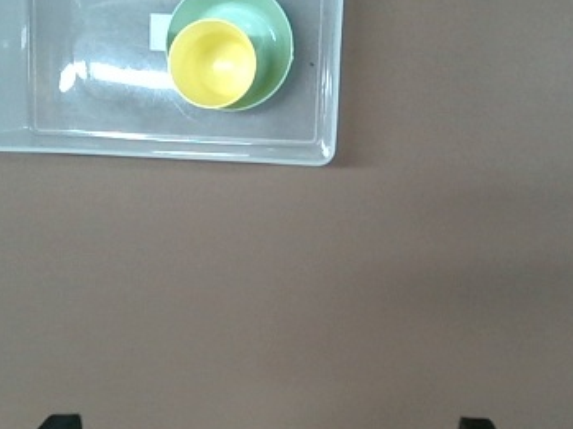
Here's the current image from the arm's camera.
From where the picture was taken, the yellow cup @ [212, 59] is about 56.7 centimeters away.
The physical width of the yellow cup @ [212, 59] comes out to 7.6 centimeters.
